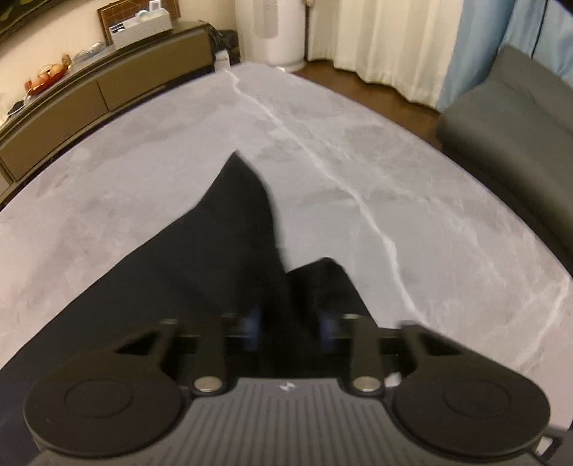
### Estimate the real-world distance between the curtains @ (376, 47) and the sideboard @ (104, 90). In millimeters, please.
1462

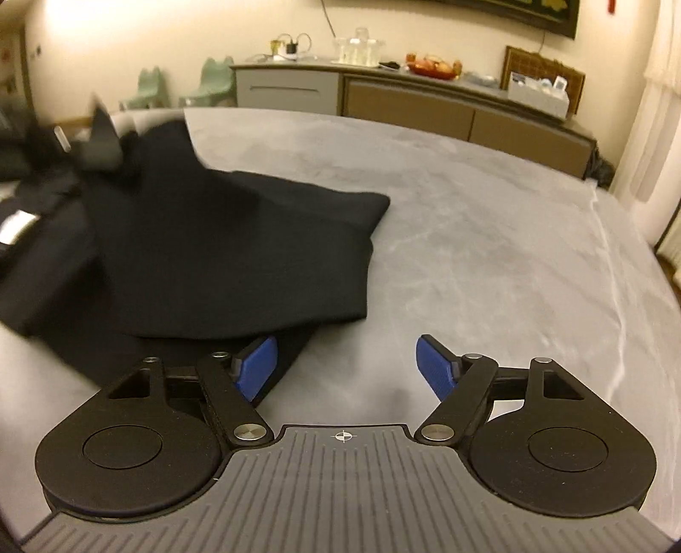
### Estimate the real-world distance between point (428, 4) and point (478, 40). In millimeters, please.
325

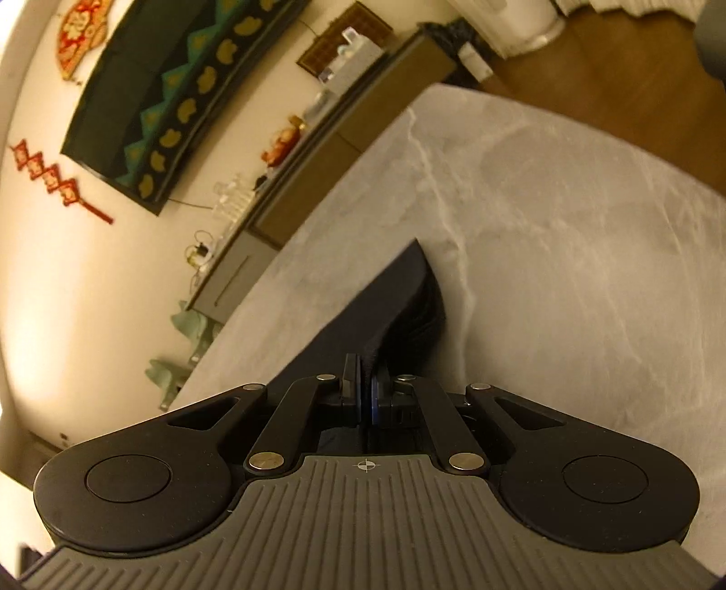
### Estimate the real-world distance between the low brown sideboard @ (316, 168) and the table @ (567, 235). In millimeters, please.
1372

